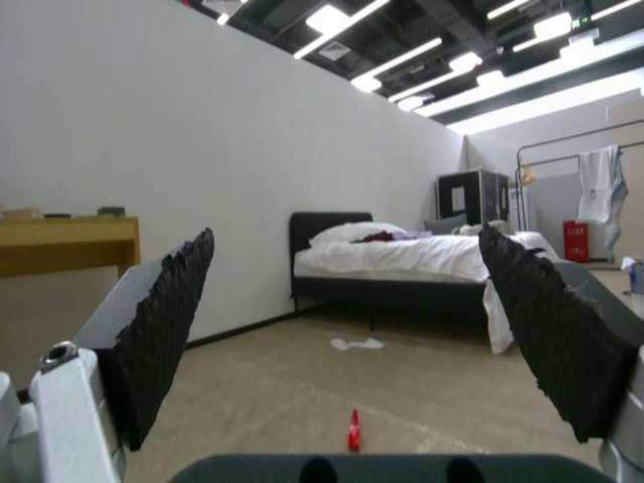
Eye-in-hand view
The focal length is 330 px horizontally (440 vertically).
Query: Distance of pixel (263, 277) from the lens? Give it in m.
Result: 3.11 meters
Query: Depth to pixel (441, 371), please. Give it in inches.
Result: 71 inches
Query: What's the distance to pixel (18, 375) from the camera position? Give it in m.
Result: 1.87 meters
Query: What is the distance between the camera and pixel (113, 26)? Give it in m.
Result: 2.33 meters
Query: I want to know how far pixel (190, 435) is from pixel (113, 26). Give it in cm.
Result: 222 centimeters
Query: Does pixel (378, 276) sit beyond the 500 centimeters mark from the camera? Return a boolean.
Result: false
